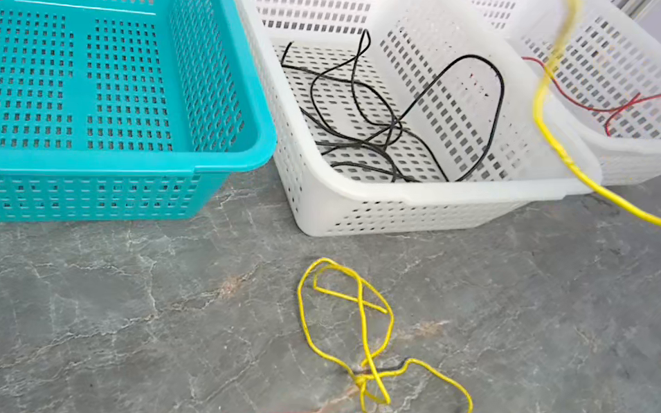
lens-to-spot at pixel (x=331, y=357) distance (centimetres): 35.7
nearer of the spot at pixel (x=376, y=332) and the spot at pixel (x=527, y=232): spot at pixel (x=376, y=332)
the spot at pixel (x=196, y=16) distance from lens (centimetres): 43.5
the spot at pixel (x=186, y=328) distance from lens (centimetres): 32.3
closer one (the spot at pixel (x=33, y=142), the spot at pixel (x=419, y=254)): spot at pixel (x=33, y=142)
